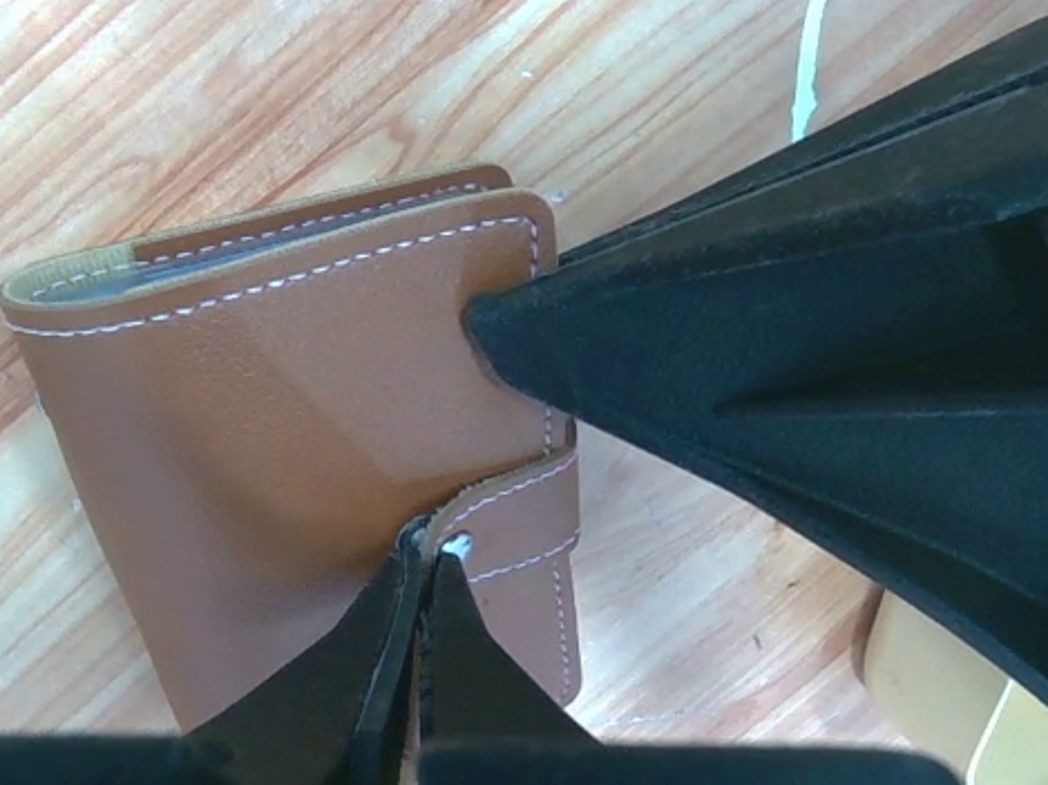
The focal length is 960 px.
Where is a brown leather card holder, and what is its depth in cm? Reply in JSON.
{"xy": [280, 405], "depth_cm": 13.0}
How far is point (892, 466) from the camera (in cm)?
11.4
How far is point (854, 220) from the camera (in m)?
0.090
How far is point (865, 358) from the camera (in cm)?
10.8
